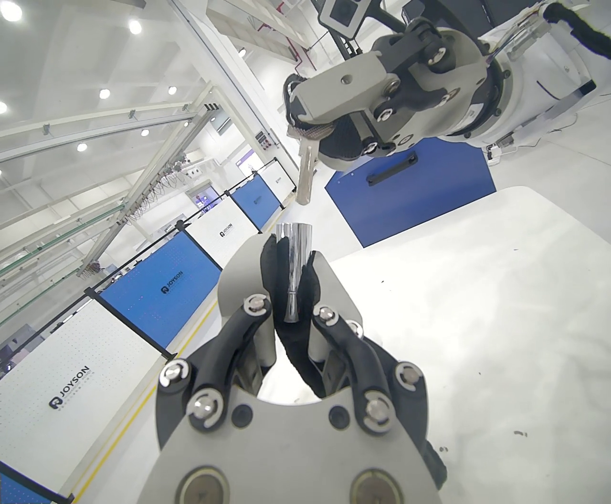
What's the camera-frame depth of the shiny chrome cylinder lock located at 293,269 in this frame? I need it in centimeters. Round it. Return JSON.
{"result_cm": 11}
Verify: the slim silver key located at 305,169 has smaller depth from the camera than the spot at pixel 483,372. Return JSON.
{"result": true}
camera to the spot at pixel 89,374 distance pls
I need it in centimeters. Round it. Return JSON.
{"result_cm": 212}
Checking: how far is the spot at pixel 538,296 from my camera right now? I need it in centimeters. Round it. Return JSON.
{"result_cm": 30}
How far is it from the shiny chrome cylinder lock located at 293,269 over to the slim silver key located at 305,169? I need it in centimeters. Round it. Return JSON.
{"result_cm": 5}
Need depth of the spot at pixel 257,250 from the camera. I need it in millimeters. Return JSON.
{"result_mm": 109}
